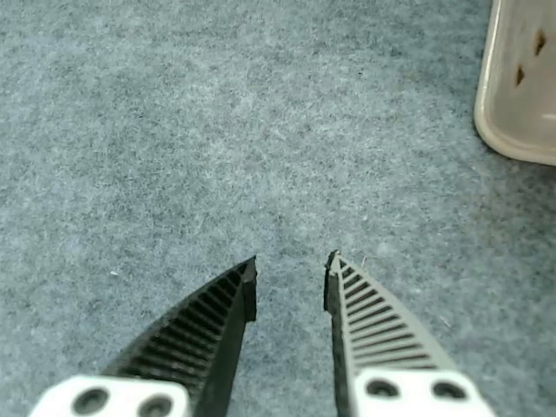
What depth would a depth sensor at the camera report for the surface at (201, 89)?
around 178mm
Tell me how far into the scene the surface at (253, 47) sits, measured from the camera.
around 179mm
The surface at (367, 24) closer than the surface at (518, 232)?
no
Could you estimate how far the surface at (494, 353) is from the camera?
around 128mm
